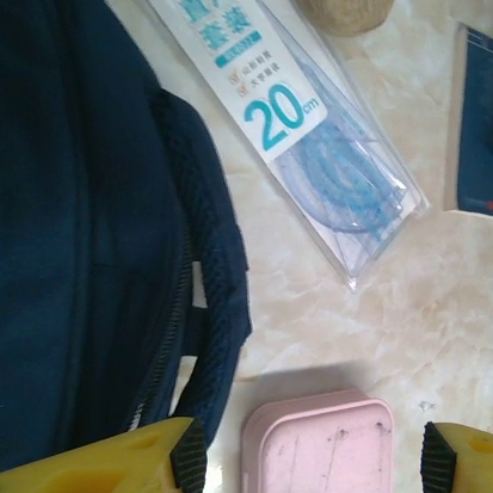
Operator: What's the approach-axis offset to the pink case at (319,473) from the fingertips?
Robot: That'd be 110 mm.
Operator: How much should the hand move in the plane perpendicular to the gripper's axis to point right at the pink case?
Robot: Move 3 mm to the right and 135 mm down to align with the pink case.
